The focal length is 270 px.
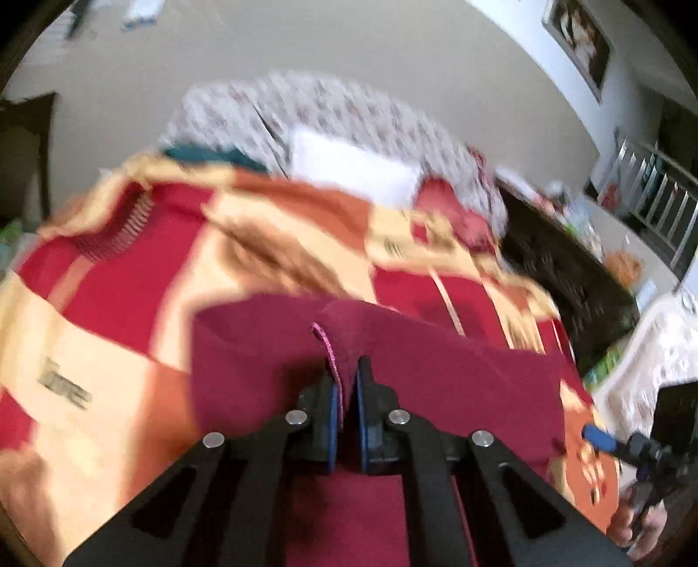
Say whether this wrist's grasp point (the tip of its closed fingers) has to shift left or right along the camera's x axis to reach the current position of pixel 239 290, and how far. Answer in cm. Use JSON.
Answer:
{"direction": "left", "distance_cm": 10.3}

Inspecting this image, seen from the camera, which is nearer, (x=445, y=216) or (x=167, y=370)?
(x=167, y=370)

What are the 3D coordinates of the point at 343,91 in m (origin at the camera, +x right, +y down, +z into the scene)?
(-0.012, -0.626, 0.660)

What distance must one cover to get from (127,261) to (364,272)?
0.32 meters

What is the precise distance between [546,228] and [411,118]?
0.80 metres

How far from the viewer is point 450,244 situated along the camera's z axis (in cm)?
53.4

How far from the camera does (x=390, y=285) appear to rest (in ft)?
1.36

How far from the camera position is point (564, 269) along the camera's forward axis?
0.88 meters

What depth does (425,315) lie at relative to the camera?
15.36 inches

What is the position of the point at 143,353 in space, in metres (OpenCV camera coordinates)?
(-0.164, 0.049, 0.167)

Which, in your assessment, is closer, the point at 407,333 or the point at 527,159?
the point at 407,333

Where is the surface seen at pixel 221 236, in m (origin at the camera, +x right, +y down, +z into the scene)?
(-0.144, -0.066, 0.278)

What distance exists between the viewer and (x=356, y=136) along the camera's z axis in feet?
2.37

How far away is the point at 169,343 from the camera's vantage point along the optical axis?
181 millimetres

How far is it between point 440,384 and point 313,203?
34.4 centimetres

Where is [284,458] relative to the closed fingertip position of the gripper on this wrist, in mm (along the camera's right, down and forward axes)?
(-18, 13, -65)

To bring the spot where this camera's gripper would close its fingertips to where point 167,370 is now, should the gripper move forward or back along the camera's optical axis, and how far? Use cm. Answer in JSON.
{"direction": "forward", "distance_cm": 4.0}

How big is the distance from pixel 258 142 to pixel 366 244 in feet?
1.59

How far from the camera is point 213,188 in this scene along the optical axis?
333mm

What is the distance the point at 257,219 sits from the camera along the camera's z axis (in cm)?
32.0

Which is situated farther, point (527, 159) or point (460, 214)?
point (527, 159)

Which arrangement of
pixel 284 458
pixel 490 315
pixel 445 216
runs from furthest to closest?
pixel 445 216 → pixel 490 315 → pixel 284 458

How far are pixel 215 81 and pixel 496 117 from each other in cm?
131.1

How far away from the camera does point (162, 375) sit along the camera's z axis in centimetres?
16.7

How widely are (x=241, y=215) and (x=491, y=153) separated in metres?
1.39

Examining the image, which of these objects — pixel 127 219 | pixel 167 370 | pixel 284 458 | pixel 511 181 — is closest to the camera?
pixel 284 458

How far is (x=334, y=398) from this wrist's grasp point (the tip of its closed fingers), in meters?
0.04
